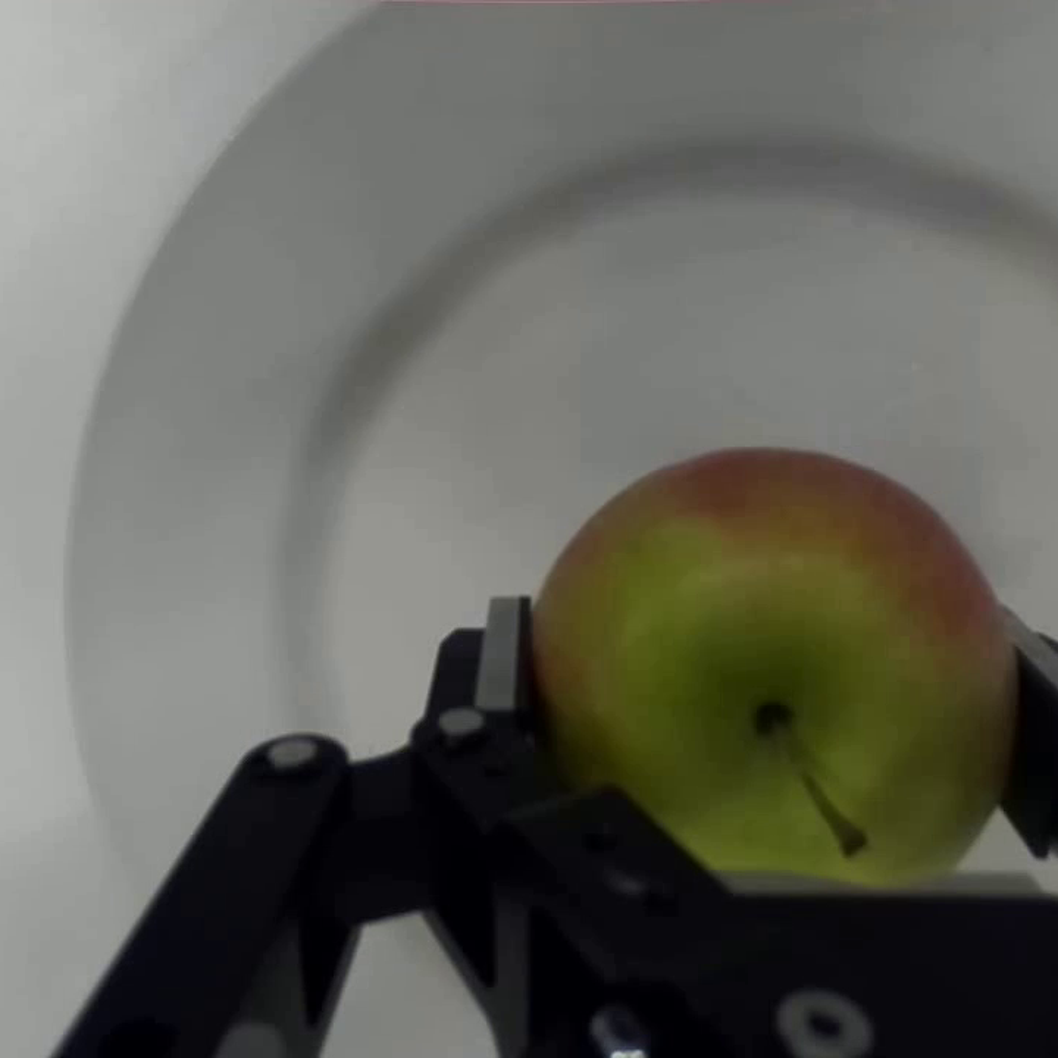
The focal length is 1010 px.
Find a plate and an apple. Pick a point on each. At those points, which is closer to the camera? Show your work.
Plate: pixel (1049, 252), depth ≈ 17.0 cm
Apple: pixel (775, 656), depth ≈ 13.0 cm
Comparison: 13.0 < 17.0
Closer: apple
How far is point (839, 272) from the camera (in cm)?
18.0
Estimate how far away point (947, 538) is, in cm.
14.1
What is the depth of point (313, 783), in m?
0.112
